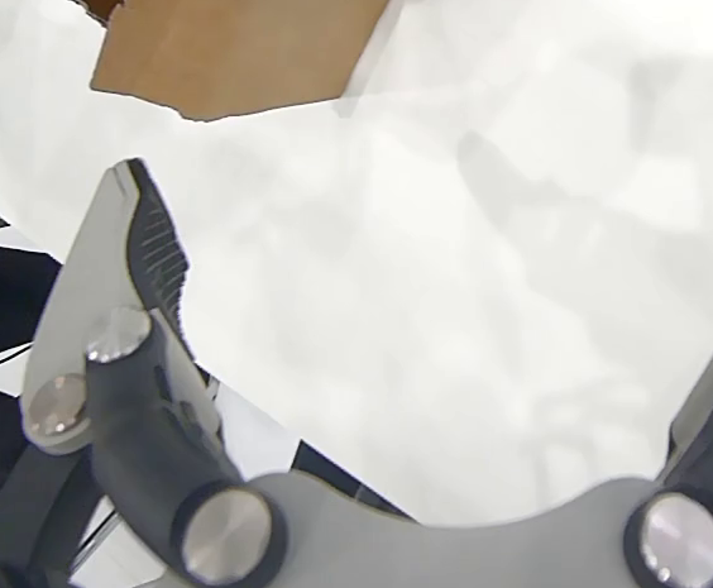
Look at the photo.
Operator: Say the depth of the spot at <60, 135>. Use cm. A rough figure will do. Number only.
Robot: 38
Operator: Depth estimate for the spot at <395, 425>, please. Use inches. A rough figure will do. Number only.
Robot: 13
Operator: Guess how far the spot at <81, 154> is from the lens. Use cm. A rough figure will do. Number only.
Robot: 38
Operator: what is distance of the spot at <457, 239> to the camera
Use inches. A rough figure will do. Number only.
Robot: 10
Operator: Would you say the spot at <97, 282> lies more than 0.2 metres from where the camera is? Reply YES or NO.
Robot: NO
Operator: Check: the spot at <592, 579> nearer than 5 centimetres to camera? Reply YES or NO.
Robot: NO
